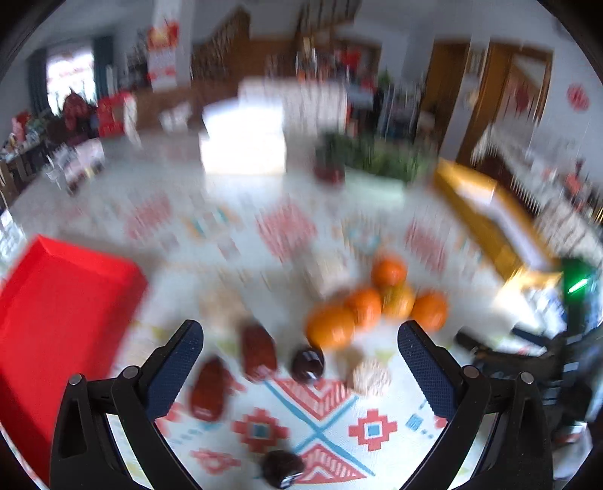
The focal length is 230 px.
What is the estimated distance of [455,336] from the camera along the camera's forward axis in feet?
0.607

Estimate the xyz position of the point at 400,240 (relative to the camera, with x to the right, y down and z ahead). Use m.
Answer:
(0.129, -0.018, 0.281)

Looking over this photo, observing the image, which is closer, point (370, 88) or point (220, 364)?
point (220, 364)

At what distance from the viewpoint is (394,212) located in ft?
1.073

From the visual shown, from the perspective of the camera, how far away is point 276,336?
0.577 ft

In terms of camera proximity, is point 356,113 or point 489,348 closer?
point 489,348

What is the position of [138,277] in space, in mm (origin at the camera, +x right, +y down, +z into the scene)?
(-137, 20, 161)

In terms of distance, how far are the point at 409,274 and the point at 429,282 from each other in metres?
0.028

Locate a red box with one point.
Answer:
(57,308)

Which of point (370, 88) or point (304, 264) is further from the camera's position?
point (370, 88)

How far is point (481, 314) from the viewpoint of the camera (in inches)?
8.07

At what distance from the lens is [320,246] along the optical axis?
10.00 inches

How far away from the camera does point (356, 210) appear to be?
31.6 cm

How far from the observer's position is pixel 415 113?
2952mm

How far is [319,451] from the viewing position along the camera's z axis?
11.4cm

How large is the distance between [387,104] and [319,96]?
326.5 cm

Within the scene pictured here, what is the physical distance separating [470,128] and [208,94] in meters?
2.720

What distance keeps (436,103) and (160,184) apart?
12.869 ft
